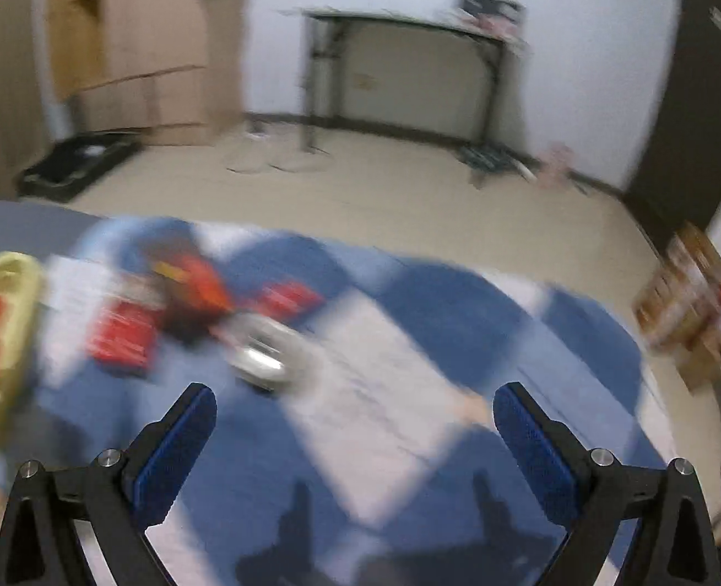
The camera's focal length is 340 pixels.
[request] distance camera point [265, 82]
[reply] 7.0 ft.
[request] What's the depth to the red packet at [124, 335]?
[reply] 0.9 ft.
[request] Distance from point [383, 214] to point [201, 230]?
[reply] 3.9 ft.
